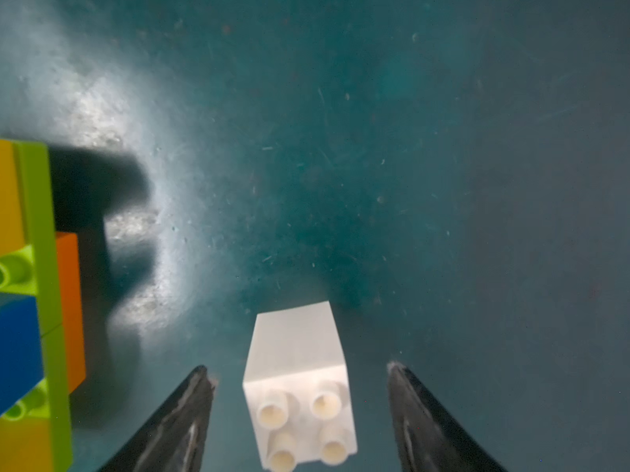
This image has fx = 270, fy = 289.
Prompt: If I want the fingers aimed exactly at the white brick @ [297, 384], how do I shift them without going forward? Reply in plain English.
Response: Approximately 2 mm left and 13 mm up.

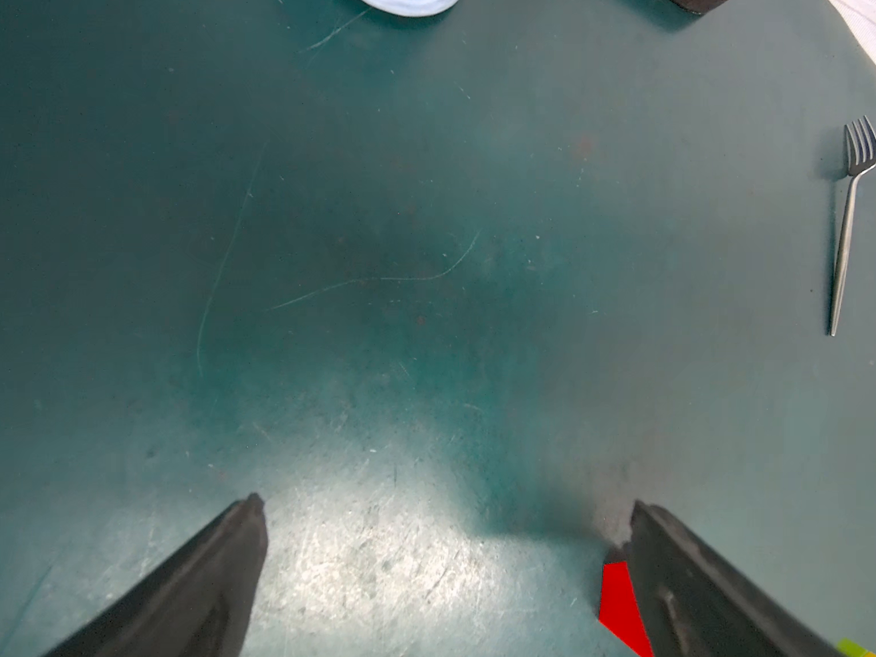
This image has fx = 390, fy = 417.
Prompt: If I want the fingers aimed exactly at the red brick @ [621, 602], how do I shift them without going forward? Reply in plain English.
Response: Approximately 100 mm right and 155 mm down.

